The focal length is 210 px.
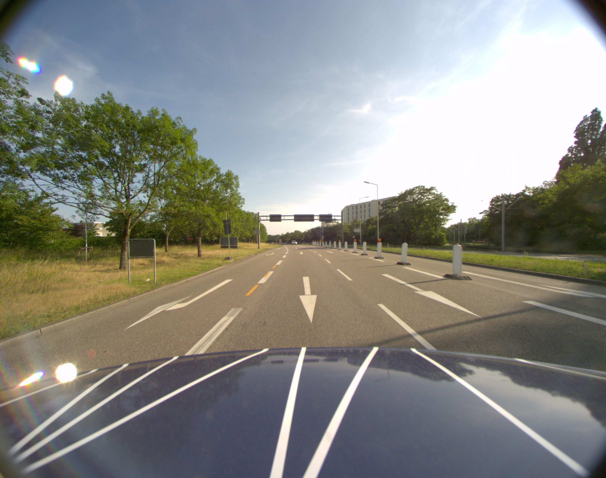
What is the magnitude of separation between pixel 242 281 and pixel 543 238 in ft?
135

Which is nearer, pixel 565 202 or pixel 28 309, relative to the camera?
pixel 28 309

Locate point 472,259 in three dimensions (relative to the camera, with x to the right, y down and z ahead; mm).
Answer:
(9377, 1022, 11834)

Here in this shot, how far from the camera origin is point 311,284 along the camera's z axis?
8004mm

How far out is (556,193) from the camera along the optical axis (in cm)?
2908

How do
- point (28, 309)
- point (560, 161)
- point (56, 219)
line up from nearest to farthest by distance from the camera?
point (28, 309), point (56, 219), point (560, 161)

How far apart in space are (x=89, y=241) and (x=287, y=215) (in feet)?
98.3

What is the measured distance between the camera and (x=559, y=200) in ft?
92.3

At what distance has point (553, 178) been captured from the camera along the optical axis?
39.6 m

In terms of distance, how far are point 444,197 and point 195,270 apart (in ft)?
141

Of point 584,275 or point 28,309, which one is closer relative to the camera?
point 28,309

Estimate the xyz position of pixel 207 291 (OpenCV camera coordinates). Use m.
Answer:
(-3.40, 1.77, 7.52)

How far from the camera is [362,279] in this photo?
8629 mm

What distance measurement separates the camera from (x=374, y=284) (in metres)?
7.59

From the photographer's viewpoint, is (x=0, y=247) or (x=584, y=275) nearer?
(x=584, y=275)

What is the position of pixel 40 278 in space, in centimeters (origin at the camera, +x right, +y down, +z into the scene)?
(-1021, 144, 824)

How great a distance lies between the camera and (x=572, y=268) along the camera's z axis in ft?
27.7

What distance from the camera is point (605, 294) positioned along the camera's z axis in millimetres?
5487

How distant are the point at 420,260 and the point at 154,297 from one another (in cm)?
1472

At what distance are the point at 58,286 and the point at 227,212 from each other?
572 inches

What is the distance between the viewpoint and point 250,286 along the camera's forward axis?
8.07m

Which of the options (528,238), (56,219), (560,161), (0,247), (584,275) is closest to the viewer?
(584,275)

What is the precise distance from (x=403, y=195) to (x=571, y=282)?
139 ft
